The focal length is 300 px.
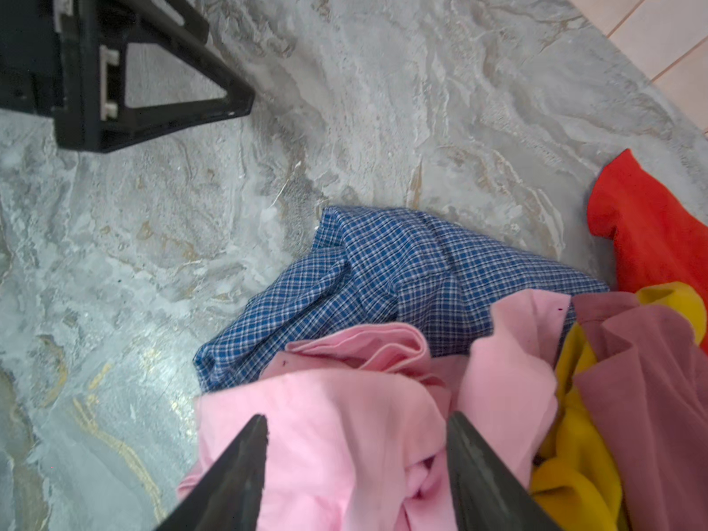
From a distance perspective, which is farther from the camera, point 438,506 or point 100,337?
point 100,337

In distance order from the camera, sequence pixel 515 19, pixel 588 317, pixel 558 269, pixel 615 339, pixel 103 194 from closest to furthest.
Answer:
pixel 615 339, pixel 588 317, pixel 558 269, pixel 103 194, pixel 515 19

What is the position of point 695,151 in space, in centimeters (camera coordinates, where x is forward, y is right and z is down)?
(30.0, 35.2, -11.0)

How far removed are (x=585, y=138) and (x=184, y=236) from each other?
0.396 metres

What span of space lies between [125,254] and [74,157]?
10.0 cm

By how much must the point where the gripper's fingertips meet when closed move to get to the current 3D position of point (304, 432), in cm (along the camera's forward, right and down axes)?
(4.2, -2.3, 2.3)

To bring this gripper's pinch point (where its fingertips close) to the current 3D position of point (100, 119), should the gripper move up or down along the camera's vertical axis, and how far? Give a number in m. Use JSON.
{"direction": "up", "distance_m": 0.105}

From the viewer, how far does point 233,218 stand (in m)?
0.265

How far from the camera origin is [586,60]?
312 millimetres

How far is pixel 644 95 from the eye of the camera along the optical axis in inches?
12.11

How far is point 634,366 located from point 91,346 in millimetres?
363

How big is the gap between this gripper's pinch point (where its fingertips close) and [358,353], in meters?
0.079

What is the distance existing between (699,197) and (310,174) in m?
0.386

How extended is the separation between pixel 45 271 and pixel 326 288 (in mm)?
245

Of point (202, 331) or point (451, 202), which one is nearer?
point (202, 331)

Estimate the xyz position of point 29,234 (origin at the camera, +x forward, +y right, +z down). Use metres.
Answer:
(0.256, -0.278, -0.025)

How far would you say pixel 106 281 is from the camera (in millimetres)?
252

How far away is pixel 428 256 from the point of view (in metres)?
0.205

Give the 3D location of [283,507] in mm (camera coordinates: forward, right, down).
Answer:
(143, -33, 108)

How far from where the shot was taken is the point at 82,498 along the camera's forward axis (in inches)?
8.88

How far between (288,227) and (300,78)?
0.144 meters

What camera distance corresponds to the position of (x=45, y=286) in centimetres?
24.9

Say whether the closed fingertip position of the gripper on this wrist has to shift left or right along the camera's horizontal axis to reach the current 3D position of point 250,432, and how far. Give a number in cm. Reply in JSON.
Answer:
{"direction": "left", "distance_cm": 2.9}

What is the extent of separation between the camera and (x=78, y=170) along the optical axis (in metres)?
0.267

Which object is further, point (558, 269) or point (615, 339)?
point (558, 269)

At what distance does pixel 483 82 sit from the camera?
0.988ft

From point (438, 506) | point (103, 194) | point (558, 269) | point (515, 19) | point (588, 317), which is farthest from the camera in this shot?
point (515, 19)
